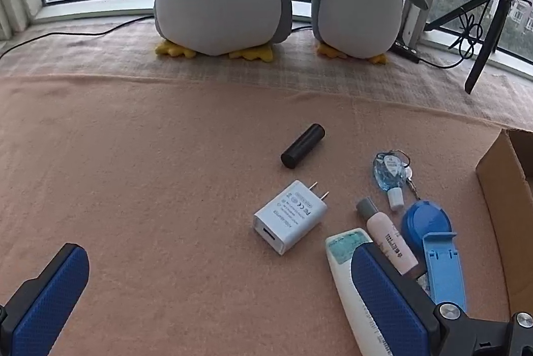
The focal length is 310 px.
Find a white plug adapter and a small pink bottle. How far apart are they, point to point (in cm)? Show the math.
White plug adapter: pixel (290, 216), depth ≈ 21.5 cm
Small pink bottle: pixel (380, 227), depth ≈ 21.1 cm
Difference across the image ≈ 7.3 cm
Depth difference = 21.5 − 21.1 = 0.4 cm
Straight-line distance = √(difference across the image² + depth difference²) = √(7.3² + 0.4²) = 7.3 cm
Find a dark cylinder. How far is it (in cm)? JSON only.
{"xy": [316, 133], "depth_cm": 27.5}
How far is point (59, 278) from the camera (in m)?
0.084
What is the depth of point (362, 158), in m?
0.273
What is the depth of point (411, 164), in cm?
26.7
